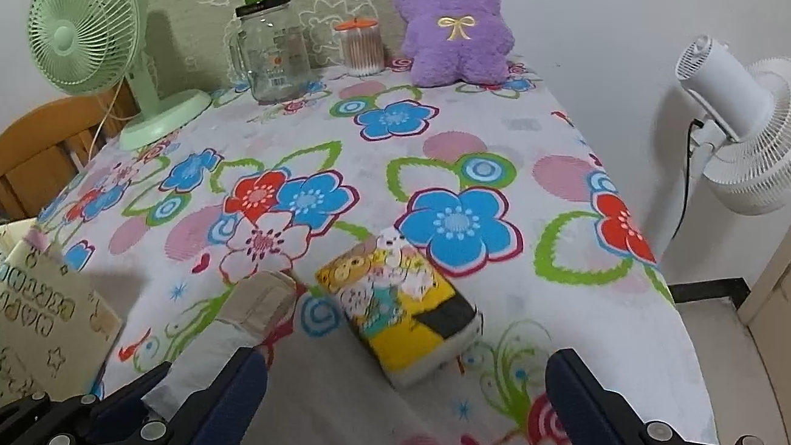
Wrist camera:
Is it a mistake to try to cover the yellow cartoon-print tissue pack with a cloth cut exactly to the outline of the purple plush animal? no
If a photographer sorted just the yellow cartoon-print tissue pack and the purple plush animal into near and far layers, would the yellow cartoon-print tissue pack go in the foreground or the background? the foreground
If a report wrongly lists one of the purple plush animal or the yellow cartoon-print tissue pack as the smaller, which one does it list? the purple plush animal
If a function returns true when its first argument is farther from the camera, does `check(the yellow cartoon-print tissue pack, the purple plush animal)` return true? no
